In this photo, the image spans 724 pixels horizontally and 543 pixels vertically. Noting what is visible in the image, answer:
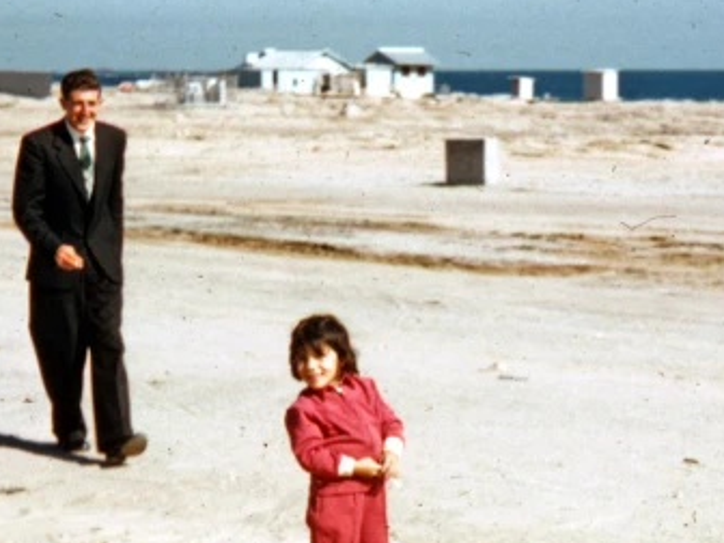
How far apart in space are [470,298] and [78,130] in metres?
7.04

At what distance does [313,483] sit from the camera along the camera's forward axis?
5906 millimetres

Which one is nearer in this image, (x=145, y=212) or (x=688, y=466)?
(x=688, y=466)

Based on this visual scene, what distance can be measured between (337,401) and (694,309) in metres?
9.44

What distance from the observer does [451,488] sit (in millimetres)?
8494

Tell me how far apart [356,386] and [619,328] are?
814cm

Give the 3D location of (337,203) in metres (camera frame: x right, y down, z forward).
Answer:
(-0.35, -1.00, 26.04)

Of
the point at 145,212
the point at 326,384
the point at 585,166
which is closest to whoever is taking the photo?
the point at 326,384

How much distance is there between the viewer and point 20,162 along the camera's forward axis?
903cm

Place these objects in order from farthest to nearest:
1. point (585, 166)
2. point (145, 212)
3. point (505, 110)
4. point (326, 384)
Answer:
1. point (505, 110)
2. point (585, 166)
3. point (145, 212)
4. point (326, 384)

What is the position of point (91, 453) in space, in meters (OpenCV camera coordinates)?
(-1.45, 0.98, 9.57)

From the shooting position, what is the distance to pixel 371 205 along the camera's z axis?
83.8 ft

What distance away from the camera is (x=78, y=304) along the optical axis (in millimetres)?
9030

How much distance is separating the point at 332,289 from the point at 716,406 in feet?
20.3

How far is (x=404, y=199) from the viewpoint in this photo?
26492 mm

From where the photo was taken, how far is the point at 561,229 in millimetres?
21757

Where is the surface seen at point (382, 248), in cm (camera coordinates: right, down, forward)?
(23, -25, 1981)

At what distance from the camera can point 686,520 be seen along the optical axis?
7799mm

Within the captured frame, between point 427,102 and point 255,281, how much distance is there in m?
47.7

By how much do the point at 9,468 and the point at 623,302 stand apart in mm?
7426

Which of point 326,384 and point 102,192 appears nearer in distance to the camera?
point 326,384

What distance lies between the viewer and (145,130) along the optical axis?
45.9 metres

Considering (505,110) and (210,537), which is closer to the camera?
(210,537)
